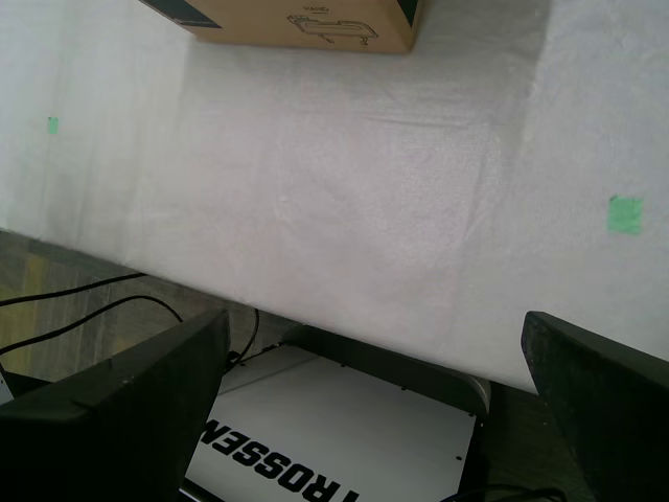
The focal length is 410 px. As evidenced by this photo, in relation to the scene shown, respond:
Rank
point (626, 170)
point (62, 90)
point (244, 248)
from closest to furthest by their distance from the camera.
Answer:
point (626, 170), point (244, 248), point (62, 90)

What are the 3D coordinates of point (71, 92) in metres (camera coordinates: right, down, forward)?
(-0.307, -0.183, 0.456)

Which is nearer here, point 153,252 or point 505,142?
point 505,142

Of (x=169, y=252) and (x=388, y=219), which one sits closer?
(x=388, y=219)

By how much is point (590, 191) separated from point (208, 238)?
1.053ft

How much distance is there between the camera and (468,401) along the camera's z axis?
81.3 centimetres

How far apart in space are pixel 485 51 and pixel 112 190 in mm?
390

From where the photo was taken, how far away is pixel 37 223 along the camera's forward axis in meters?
0.48

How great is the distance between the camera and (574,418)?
0.09 m

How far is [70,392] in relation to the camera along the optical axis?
62mm

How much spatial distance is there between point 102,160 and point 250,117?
0.631ft

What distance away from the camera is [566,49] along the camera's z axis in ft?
0.90

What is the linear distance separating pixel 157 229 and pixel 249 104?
0.525 ft

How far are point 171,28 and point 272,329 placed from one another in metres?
0.86

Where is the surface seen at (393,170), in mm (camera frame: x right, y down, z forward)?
(42, -65, 323)

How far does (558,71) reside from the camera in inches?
10.92

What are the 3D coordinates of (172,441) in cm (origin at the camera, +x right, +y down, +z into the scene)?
(-3.3, 3.7, 7.9)

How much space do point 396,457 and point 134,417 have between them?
558mm

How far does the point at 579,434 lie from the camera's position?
8.7 centimetres

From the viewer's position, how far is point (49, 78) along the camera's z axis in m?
0.47

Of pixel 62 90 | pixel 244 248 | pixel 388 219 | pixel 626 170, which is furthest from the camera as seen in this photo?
pixel 62 90

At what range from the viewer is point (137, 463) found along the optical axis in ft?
0.22

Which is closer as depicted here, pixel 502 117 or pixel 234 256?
pixel 502 117
